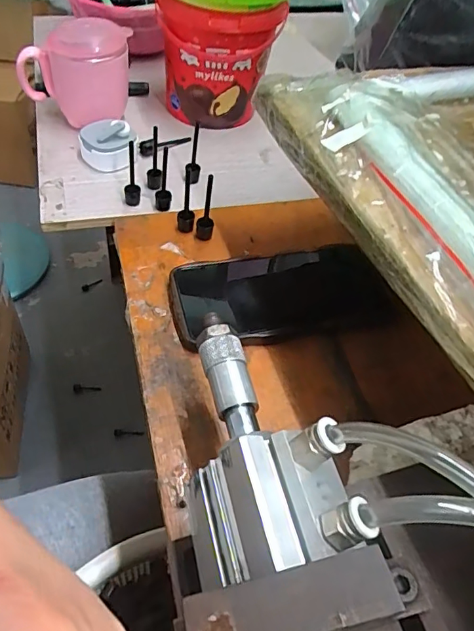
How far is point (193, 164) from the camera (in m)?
0.453
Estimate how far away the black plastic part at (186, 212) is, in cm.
41.0
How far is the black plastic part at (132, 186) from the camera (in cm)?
43.0
